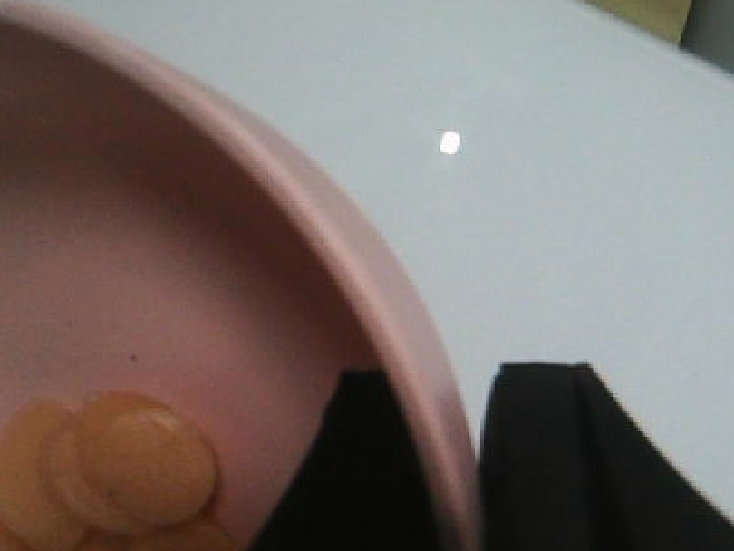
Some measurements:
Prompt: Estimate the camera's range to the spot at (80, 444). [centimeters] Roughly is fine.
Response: Approx. 16 cm.

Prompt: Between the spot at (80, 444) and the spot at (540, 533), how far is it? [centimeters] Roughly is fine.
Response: Approx. 9 cm.

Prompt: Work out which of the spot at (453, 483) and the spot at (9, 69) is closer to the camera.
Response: The spot at (453, 483).

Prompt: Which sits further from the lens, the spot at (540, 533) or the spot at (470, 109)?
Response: The spot at (470, 109).

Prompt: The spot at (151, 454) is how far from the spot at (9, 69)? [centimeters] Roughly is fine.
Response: Approx. 7 cm.

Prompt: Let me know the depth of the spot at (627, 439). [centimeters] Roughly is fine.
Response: Approx. 9 cm.

